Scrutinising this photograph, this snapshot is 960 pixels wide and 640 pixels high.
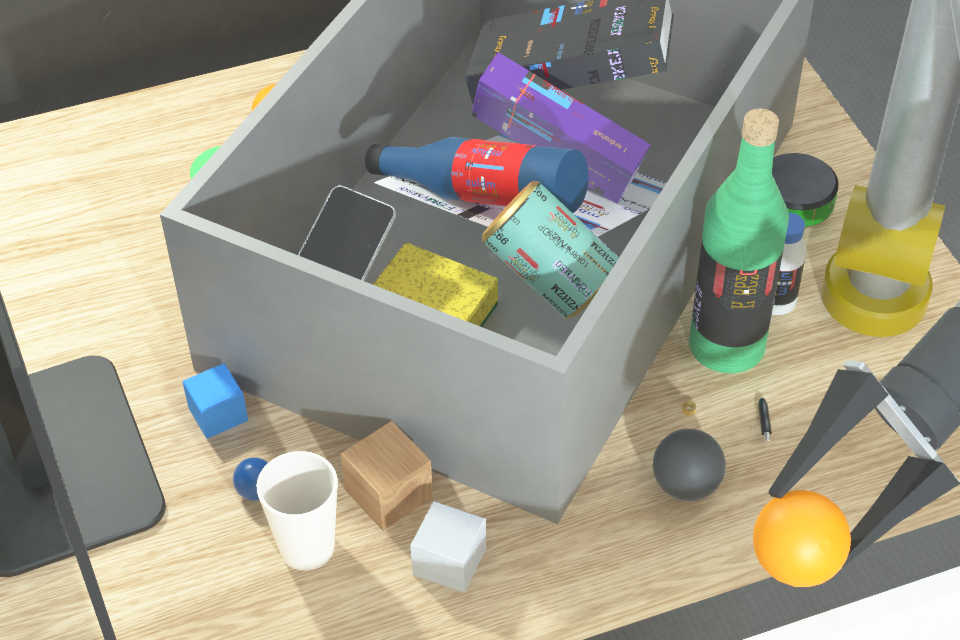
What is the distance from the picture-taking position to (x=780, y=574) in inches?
50.86

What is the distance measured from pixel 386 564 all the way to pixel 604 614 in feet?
0.66

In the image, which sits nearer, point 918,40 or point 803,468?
point 803,468

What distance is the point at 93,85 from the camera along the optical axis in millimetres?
2004

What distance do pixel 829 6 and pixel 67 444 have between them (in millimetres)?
2155

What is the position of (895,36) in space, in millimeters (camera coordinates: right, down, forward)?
(797, -544, 3280)

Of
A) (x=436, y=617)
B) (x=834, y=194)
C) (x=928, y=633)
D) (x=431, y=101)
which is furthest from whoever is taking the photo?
(x=431, y=101)

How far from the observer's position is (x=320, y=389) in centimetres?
160.3

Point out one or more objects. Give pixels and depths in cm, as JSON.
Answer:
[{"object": "cube", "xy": [387, 475], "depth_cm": 153.5}, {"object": "cup", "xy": [300, 494], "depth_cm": 153.6}]

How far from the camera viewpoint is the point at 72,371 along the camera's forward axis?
1.68 m

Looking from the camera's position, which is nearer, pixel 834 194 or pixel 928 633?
pixel 928 633

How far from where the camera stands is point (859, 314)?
1690mm

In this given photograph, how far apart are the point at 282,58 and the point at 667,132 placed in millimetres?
459

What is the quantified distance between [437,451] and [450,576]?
127mm

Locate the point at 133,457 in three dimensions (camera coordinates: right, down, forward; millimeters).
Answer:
(-326, 130, 1611)

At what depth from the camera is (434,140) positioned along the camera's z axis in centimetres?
189.9

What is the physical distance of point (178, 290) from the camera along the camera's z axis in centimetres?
160.1

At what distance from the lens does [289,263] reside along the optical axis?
1.49 meters
